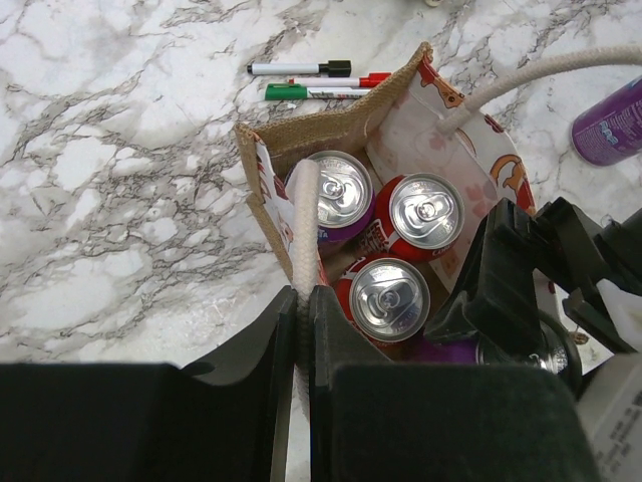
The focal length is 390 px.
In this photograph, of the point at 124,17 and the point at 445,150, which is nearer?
the point at 445,150

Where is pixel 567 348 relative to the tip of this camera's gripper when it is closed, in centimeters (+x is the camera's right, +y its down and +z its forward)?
(12.7, 3.2, 4.3)

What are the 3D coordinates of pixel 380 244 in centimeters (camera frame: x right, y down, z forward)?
(3.9, -0.1, 27.7)

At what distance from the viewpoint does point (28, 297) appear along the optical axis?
33.1 cm

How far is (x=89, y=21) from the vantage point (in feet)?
1.248

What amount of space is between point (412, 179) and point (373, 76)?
18.1 cm

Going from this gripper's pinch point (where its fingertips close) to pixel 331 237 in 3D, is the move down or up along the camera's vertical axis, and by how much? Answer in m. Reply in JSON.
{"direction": "up", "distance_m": 0.024}

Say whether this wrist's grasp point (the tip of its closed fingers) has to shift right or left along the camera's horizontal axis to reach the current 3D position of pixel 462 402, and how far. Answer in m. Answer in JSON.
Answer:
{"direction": "right", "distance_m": 0.019}

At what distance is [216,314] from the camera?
34.8 cm

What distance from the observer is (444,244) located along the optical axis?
262mm

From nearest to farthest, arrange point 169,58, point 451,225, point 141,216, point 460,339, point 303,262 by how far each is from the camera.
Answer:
point 303,262 < point 460,339 < point 451,225 < point 141,216 < point 169,58

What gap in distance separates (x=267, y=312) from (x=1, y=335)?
332mm

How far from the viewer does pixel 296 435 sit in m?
0.055

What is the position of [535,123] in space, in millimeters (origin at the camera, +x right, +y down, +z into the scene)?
(230, -135, 426)

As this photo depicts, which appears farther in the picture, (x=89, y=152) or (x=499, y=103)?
(x=499, y=103)

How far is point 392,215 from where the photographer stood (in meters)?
0.264

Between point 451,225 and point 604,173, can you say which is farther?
point 604,173

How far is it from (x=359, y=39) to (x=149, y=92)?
22.1 cm

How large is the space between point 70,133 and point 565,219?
399 mm

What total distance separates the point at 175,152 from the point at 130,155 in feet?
0.131

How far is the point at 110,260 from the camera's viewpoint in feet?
1.130

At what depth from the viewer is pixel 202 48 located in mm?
390

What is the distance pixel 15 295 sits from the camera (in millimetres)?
330

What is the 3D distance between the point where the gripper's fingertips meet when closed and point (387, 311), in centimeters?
11.4

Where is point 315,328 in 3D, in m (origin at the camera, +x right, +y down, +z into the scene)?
(-0.002, 0.021, 0.101)

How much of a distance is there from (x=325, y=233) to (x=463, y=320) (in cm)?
11.5

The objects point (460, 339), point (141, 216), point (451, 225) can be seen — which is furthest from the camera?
point (141, 216)
